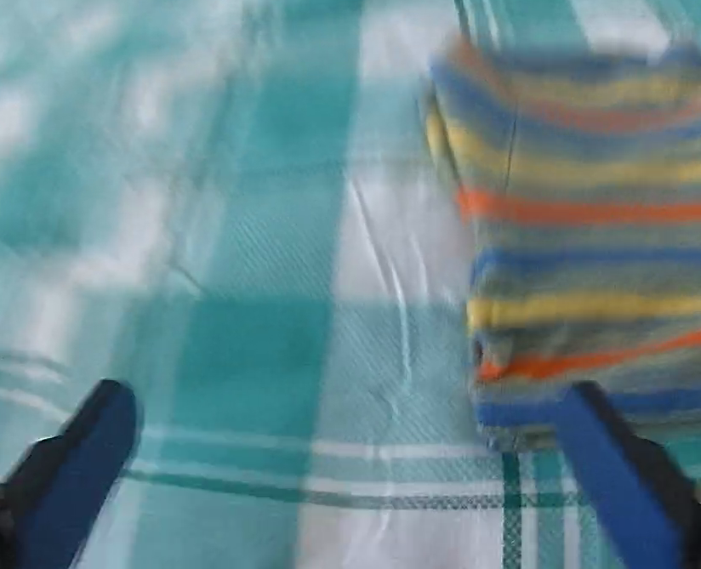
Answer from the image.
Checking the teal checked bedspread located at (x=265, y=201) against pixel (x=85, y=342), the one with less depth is pixel (x=85, y=342).
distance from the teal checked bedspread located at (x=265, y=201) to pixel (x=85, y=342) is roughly twelve centimetres
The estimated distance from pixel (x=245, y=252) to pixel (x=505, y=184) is fourteen centimetres.
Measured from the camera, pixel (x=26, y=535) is six centimetres away.
